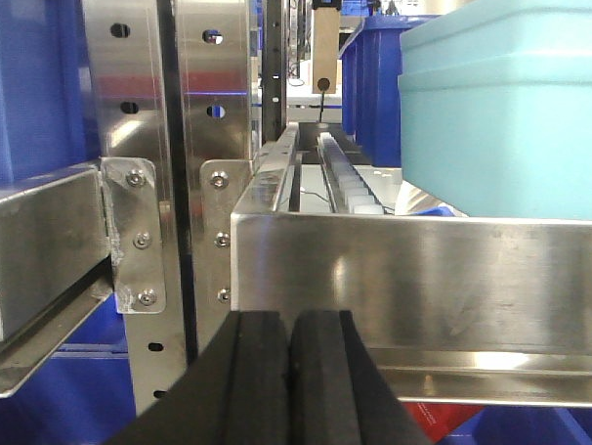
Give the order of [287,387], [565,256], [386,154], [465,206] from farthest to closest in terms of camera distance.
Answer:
[386,154]
[465,206]
[565,256]
[287,387]

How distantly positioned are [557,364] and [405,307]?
0.081 metres

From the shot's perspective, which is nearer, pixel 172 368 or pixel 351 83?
pixel 172 368

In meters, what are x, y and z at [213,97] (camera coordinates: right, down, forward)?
(-0.056, -0.085, 0.320)

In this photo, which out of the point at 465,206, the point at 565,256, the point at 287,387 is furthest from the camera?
the point at 465,206

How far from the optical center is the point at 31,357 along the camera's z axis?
0.267 m

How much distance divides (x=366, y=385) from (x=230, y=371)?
0.077ft

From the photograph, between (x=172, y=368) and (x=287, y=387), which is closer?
(x=287, y=387)

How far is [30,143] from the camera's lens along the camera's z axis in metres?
0.307

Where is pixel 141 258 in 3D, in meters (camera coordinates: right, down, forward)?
(-0.115, 0.027, 0.357)

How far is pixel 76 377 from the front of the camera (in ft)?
2.731

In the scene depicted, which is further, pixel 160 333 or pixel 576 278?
pixel 160 333

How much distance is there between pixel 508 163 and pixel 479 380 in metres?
0.117

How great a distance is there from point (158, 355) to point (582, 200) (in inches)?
12.55

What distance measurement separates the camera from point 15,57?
0.290 meters

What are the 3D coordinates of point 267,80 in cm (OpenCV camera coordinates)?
(-5.4, -26.6, 89.1)

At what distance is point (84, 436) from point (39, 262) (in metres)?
0.761

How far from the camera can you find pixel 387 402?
0.078 m

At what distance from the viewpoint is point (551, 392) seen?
0.788 feet

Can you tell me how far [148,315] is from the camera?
0.378 meters

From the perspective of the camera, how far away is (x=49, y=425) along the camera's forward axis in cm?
88.9

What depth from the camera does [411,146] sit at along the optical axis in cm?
43.1

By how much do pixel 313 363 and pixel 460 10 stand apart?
302mm
